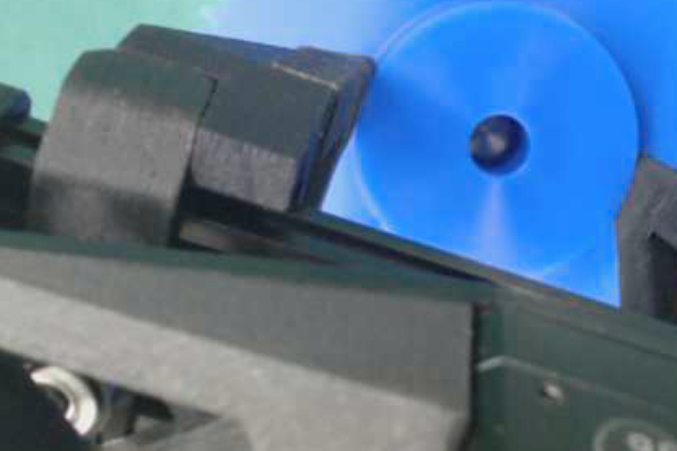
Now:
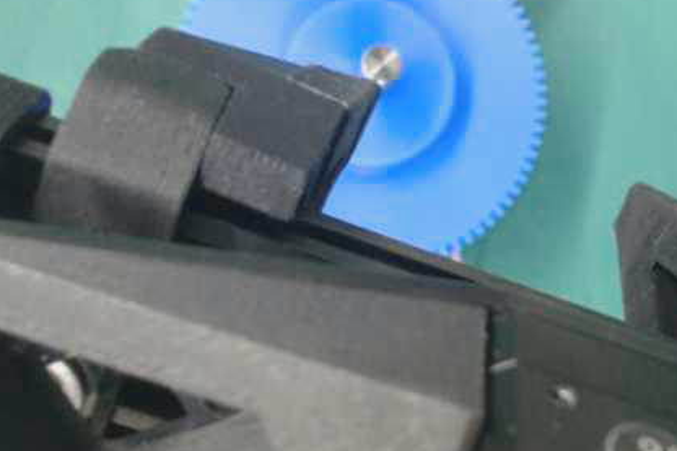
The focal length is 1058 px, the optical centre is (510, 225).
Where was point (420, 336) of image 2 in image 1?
moved
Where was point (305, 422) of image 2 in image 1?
moved
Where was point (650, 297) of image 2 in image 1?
moved
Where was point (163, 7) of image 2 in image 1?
out of view
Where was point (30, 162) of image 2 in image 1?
on the gripper
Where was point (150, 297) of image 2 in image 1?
moved
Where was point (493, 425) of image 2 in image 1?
on the gripper
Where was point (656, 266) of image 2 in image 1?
moved
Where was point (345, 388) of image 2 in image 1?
moved
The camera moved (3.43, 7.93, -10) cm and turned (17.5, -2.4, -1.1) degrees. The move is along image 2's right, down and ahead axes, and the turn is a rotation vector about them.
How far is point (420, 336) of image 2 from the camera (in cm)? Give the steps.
Same point in image 1: it moved, so can't triangulate
Estimated depth ≈ 9.9 cm
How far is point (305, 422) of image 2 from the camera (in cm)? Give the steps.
Same point in image 1: it moved, so can't triangulate
Estimated depth ≈ 9.0 cm
